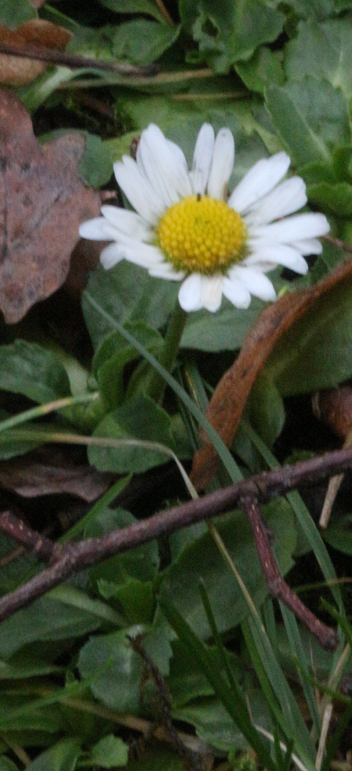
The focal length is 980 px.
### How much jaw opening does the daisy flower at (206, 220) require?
22 millimeters.

